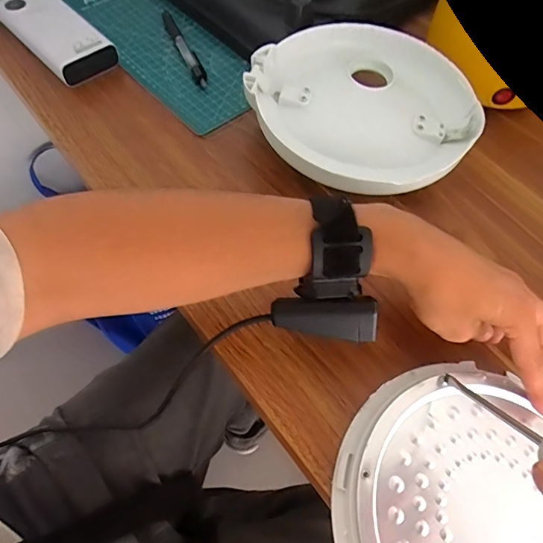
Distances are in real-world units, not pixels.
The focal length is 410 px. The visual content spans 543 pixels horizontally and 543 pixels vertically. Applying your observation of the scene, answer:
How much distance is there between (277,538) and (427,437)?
0.871ft

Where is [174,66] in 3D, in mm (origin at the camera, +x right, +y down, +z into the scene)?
(-109, -230, 463)

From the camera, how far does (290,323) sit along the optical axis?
10.66 inches

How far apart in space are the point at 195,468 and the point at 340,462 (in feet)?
0.904

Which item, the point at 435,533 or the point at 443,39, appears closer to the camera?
the point at 435,533

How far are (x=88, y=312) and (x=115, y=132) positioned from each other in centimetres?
25.7

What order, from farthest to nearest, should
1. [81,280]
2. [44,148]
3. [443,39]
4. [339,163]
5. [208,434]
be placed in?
1. [44,148]
2. [443,39]
3. [208,434]
4. [339,163]
5. [81,280]

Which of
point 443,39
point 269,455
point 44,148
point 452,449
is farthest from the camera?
point 269,455

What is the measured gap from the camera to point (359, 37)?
17.08 inches

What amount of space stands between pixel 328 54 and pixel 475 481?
0.401m

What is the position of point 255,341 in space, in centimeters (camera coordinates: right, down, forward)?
(-1.3, 5.5, 32.3)

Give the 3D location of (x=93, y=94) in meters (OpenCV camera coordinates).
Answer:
(-0.194, -0.193, 0.451)

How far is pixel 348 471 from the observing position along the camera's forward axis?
27.5 centimetres

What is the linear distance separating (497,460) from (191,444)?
1.069 feet

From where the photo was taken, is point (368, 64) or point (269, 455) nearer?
point (368, 64)

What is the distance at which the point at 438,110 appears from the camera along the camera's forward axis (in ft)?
1.334

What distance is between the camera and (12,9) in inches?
18.79

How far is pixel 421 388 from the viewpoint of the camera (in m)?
0.296

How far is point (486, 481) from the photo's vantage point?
0.277m

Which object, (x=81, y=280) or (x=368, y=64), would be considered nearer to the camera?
(x=81, y=280)

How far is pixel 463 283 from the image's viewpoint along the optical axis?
9.91 inches

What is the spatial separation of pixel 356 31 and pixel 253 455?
846mm

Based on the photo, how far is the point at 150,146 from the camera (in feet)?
1.406
